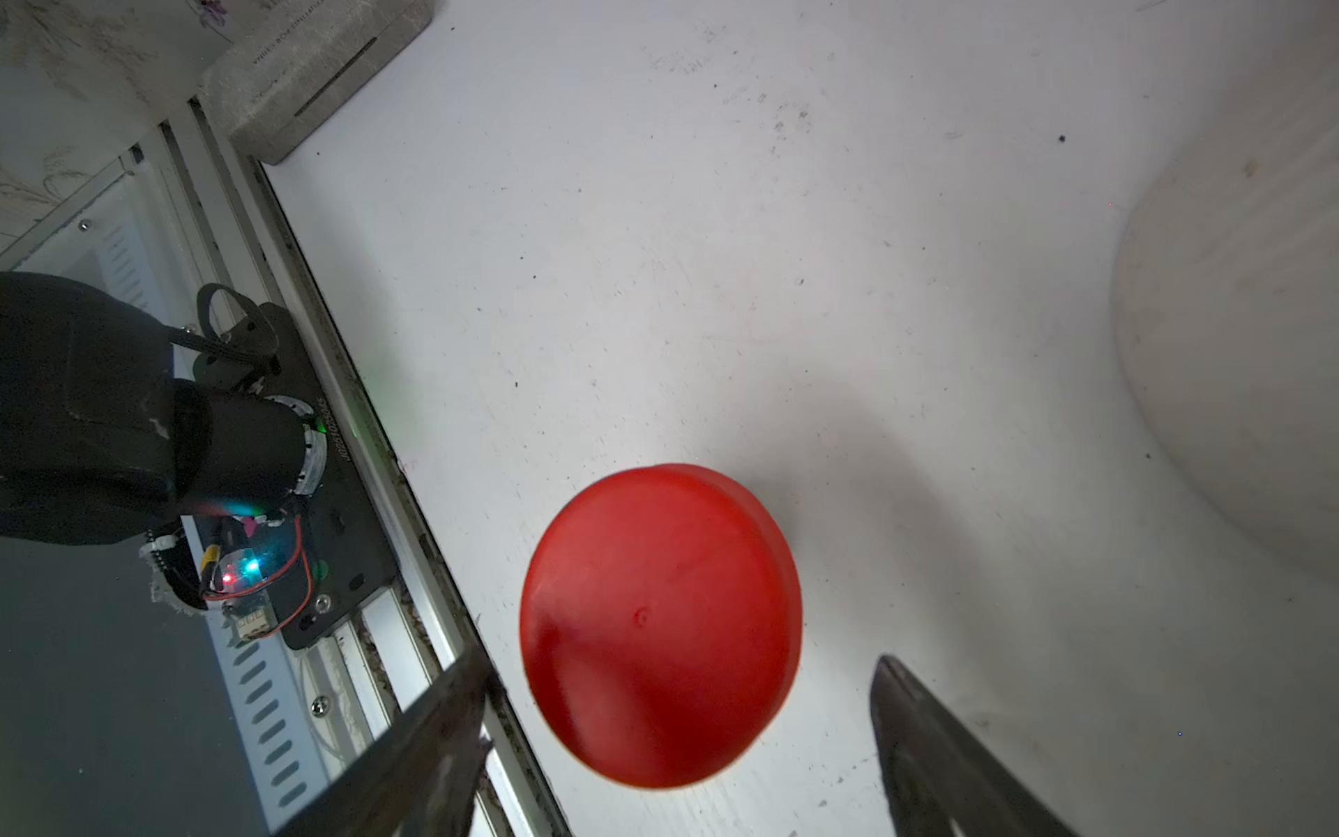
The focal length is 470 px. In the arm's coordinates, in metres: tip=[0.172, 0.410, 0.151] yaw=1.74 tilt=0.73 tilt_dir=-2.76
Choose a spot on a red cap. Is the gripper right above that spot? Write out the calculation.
Red cap: at (662, 617)
Spot straight below the gripper: (682, 676)
Gap right in the picture ≈ -0.004 m
Gap up in the picture ≈ 0.011 m
Picture right, in the arm's axes = (cos(yaw), sin(yaw)) = (cos(1.74), sin(1.74)) = (-0.168, 0.986)
Picture up, in the arm's axes = (-sin(yaw), cos(yaw)) = (-0.986, -0.168)
Move = gap right × picture right + gap up × picture up = -0.004 × (-0.168, 0.986) + 0.011 × (-0.986, -0.168) = (-0.010, -0.006) m
Goal = tip + move = (0.172, 0.410) + (-0.010, -0.006) = (0.162, 0.404) m
Distance to move = √((-0.010)² + (-0.006)²) = 0.012 m
Lined up (within 0.02 m)? 0.012 < 0.02, so yes
